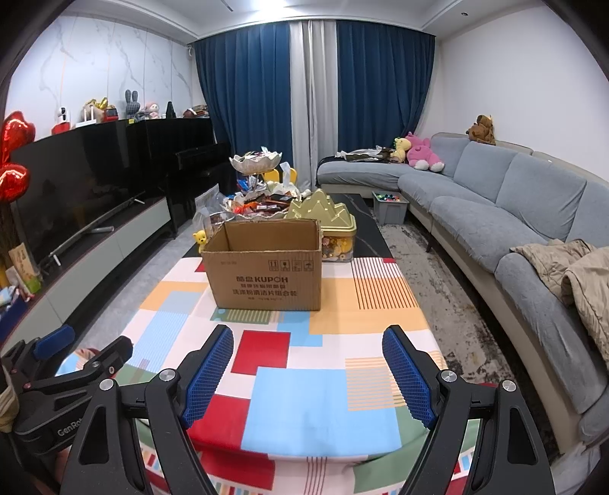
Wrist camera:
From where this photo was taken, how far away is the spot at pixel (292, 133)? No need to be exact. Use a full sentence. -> The spot at pixel (292, 133) has a depth from the camera of 2.5 m.
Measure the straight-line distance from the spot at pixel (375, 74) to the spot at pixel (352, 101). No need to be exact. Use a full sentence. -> The spot at pixel (375, 74) and the spot at pixel (352, 101) are 0.5 m apart.
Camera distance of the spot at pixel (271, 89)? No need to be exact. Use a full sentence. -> Relative to the camera, the spot at pixel (271, 89) sits at a depth of 2.2 m.
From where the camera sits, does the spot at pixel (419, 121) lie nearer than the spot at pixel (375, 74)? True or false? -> False.
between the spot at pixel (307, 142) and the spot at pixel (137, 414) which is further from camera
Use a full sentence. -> Between the spot at pixel (307, 142) and the spot at pixel (137, 414), the greater distance from the camera belongs to the spot at pixel (307, 142).
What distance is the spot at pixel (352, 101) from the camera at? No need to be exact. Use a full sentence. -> The spot at pixel (352, 101) appears at a camera distance of 2.3 m.
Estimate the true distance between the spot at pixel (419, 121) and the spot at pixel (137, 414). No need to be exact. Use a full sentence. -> The distance of the spot at pixel (419, 121) from the spot at pixel (137, 414) is about 3.4 m.
